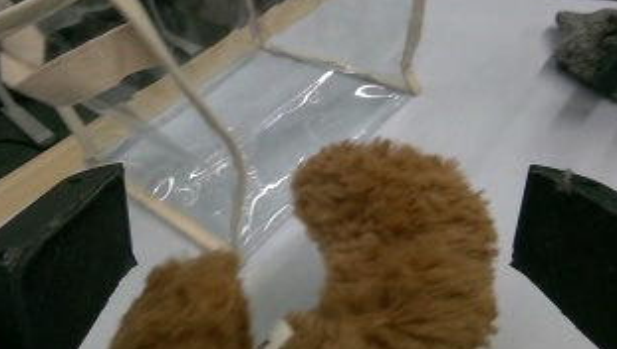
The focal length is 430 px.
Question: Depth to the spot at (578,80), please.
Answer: 0.404 m

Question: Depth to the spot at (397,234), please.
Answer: 0.175 m

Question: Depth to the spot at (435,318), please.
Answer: 0.155 m

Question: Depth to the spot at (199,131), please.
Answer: 0.413 m

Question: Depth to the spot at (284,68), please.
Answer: 0.475 m

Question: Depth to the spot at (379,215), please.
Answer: 0.178 m

